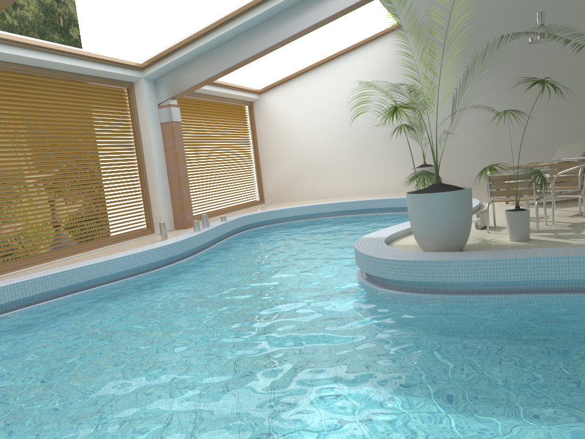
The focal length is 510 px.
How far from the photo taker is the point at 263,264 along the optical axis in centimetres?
707

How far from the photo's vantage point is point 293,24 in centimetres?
897

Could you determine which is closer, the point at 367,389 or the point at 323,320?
the point at 367,389

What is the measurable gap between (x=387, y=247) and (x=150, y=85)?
21.9 ft

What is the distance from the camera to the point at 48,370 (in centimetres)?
383

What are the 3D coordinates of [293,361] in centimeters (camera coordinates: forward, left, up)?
(347, -1, -97)

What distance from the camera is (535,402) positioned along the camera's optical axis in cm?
259

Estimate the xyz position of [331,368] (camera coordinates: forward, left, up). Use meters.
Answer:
(3.28, -0.25, -0.97)

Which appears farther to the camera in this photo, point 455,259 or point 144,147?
point 144,147

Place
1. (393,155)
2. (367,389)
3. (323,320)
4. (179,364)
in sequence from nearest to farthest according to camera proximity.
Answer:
1. (367,389)
2. (179,364)
3. (323,320)
4. (393,155)

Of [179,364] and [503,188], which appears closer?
[179,364]

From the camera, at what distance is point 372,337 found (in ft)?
12.3

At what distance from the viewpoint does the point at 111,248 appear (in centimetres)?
866

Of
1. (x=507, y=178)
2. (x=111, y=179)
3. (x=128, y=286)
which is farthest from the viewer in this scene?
(x=111, y=179)

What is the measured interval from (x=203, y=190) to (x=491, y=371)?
10261 mm

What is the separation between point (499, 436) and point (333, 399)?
0.89 meters

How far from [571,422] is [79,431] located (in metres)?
2.54

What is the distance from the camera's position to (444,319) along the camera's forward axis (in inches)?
157

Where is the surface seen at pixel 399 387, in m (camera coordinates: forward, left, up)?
(2.91, -0.61, -0.97)

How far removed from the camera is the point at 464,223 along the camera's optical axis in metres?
5.04

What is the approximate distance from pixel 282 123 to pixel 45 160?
25.0 feet

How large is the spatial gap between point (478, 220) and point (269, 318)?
337 cm

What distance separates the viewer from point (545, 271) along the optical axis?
427 cm
